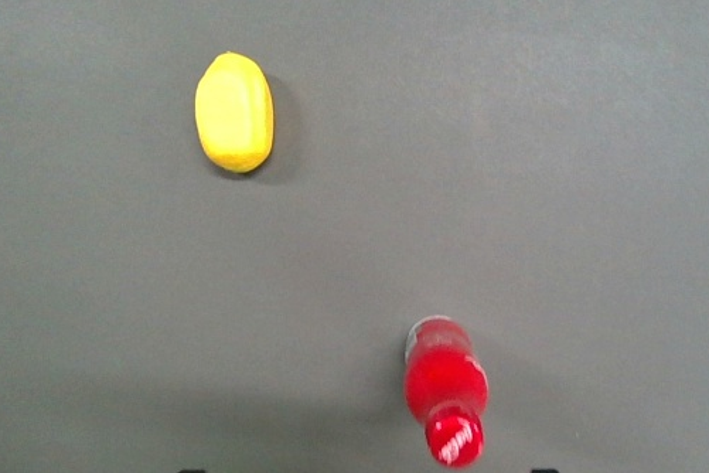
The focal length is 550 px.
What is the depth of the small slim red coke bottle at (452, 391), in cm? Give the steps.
Physical size ≈ 4.7 cm
Edge pixels: (405, 391), (487, 391)
Size in the image = 487 - 405 = 82 px
Depth = focal length × physical size / size in the image = 550 × 4.7 / 82 = 31.5 cm
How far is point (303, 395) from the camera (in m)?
0.446
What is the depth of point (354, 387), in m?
0.445
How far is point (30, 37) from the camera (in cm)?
40.7
